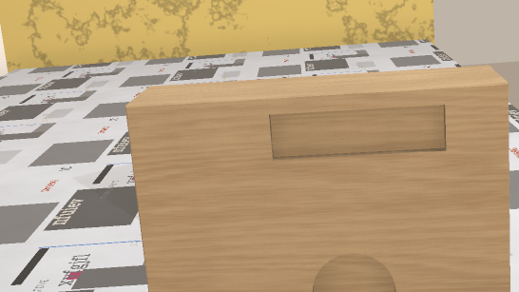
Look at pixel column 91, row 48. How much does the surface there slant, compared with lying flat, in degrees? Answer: about 90°
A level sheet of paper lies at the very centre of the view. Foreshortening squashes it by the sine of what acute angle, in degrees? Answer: about 15°
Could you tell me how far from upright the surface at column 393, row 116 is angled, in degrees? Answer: about 0°
